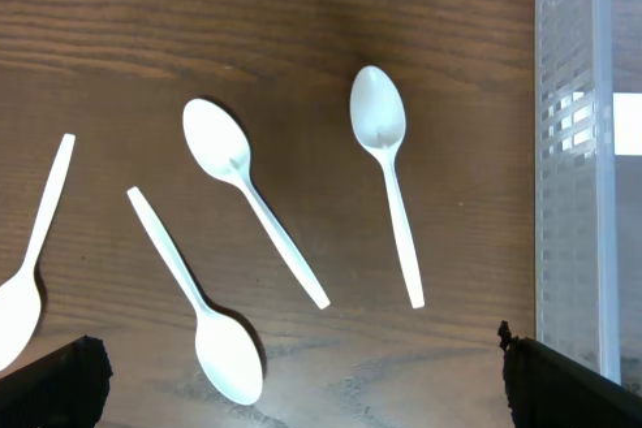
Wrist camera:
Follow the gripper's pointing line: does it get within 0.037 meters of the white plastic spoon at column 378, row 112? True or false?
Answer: false
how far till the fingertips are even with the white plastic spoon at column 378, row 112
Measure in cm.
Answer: 22.4 centimeters
